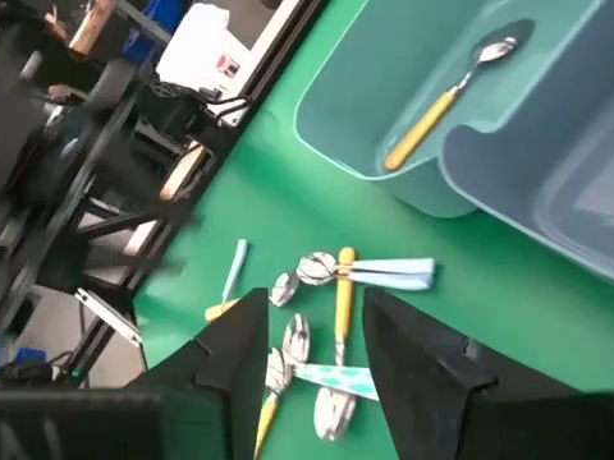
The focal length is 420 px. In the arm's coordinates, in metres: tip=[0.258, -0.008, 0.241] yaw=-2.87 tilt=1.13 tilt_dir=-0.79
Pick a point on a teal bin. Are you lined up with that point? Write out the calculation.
Teal bin: at (376, 141)
Spot straight below the gripper: (578, 408)
Offset right in the image ≈ -0.099 m
Offset up in the image ≈ 0.286 m
Image right, in the arm's axes = (cos(yaw), sin(yaw)) = (cos(-2.87), sin(-2.87)) = (-0.963, -0.268)
Image up, in the arm's axes = (-sin(yaw), cos(yaw)) = (0.268, -0.963)
Move = offset right * image right + offset up * image up = -0.099 * (-0.963, -0.268) + 0.286 * (0.268, -0.963) = (0.172, -0.249) m
New position = tip + move = (0.258, -0.008) + (0.172, -0.249) = (0.430, -0.257) m
Distance to move = sqrt(0.172^2 + (-0.249)^2) = 0.303 m
Lined up (within 0.02 m)? 0.303 >= 0.02, so no
